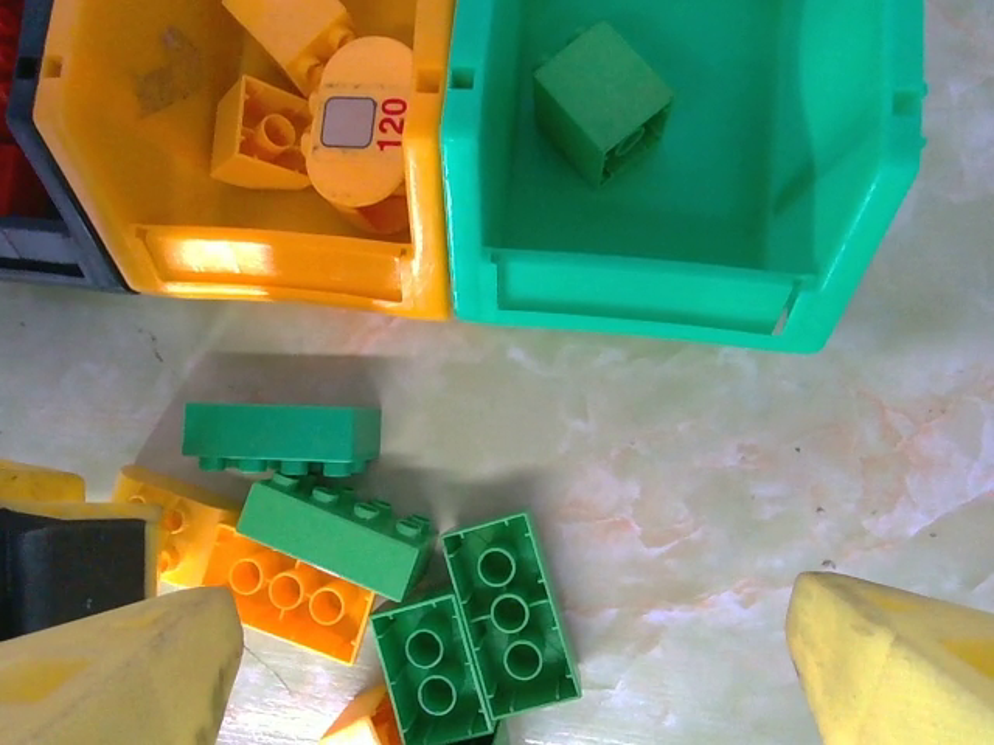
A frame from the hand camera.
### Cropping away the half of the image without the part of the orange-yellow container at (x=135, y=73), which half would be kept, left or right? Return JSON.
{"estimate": "left"}

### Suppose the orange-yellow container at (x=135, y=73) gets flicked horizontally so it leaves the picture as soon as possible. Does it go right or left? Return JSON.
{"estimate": "left"}

